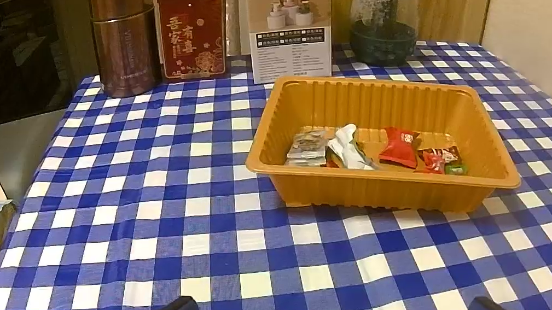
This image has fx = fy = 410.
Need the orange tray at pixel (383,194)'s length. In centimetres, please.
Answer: Estimated 27.6 cm.
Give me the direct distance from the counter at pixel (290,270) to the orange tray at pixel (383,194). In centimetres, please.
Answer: About 12.3 cm apart.
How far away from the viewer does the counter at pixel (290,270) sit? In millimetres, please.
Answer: I'd say 372 mm.
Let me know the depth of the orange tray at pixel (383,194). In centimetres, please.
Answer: Depth: 41.6 cm.
